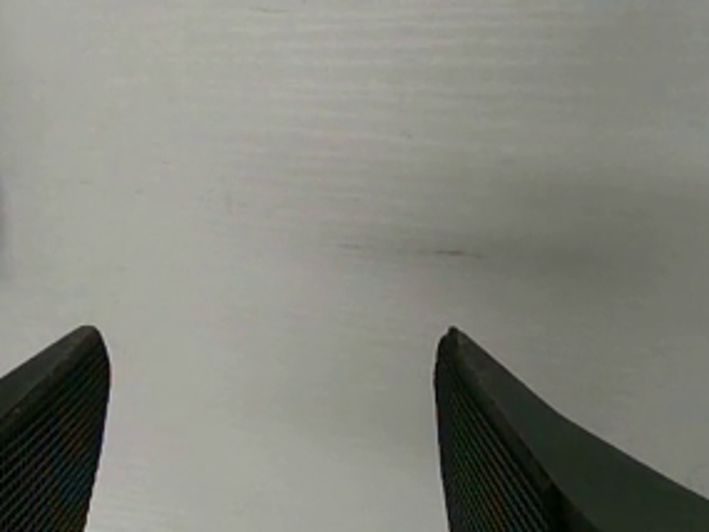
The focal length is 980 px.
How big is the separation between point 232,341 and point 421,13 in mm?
114

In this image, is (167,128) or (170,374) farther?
(170,374)

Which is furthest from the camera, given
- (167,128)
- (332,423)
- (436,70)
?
(332,423)

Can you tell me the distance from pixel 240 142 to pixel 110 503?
0.492 feet

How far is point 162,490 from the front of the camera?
0.33 metres

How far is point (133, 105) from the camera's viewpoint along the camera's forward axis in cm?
25.9

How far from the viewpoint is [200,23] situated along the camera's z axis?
0.24m

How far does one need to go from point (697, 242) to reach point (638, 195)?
1.8cm

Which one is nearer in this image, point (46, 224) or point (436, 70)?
point (436, 70)

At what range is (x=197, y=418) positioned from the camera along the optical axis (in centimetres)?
30.6

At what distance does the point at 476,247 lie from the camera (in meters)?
0.25

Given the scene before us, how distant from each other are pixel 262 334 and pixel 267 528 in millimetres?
75

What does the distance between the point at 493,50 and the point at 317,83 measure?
4.5 centimetres

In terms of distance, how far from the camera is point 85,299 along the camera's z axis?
29.5cm

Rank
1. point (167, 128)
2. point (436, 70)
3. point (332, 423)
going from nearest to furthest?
point (436, 70)
point (167, 128)
point (332, 423)

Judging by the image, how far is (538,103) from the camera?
23.0 centimetres

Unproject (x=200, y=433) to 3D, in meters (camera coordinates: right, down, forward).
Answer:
(-0.049, 0.053, 0.308)

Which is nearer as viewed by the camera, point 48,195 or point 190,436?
point 48,195

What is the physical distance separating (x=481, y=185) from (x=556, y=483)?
16.1cm

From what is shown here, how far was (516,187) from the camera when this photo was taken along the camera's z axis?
9.52 inches

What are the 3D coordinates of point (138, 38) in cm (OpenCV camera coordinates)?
(-5.6, -5.9, 24.9)

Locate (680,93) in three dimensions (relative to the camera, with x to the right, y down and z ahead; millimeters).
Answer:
(73, -39, 221)

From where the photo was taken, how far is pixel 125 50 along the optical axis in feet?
0.83
